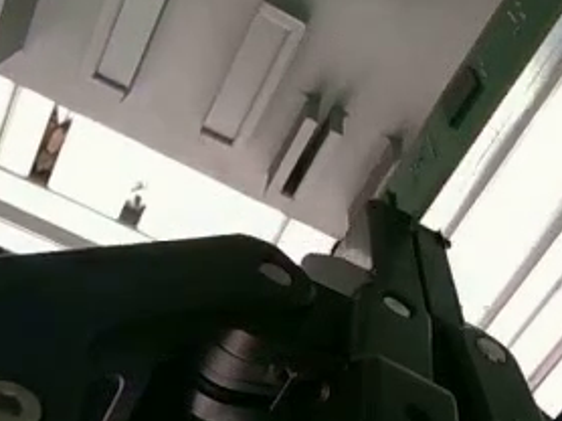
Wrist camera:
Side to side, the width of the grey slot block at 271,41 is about 1.8 cm.
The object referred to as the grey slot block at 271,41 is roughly 5.4 cm long.
